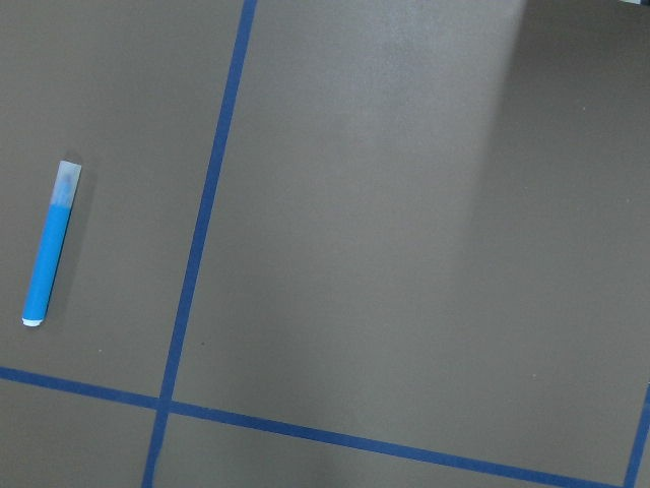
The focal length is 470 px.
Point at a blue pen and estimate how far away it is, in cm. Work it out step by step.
Location: (55, 228)
Endpoints: (31, 325), (70, 163)
Size in the image = sqrt((70 - 31)**2 + (325 - 163)**2) = 167 px
Actual size ~ 13.2 cm
Depth = focal length * actual size / size in the image = 470 * 13.2 / 167 = 37.1 cm
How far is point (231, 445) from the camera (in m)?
0.389
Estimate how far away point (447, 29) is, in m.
0.378
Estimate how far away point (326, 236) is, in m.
0.383
